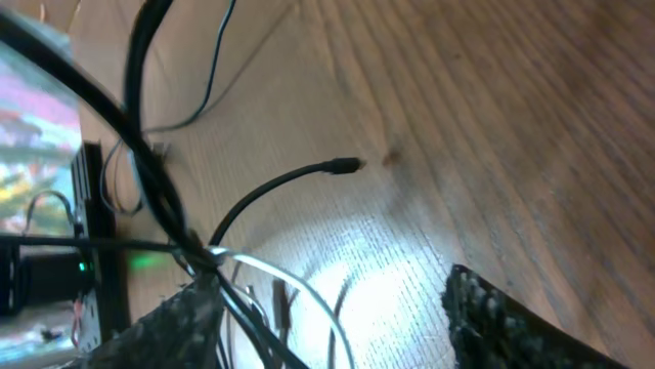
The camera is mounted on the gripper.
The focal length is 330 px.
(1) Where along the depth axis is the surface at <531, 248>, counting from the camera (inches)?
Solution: 6.4 inches
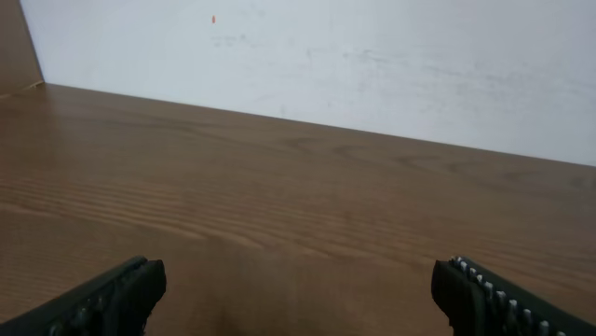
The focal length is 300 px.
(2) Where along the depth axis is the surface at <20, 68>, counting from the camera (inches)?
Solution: 22.2 inches
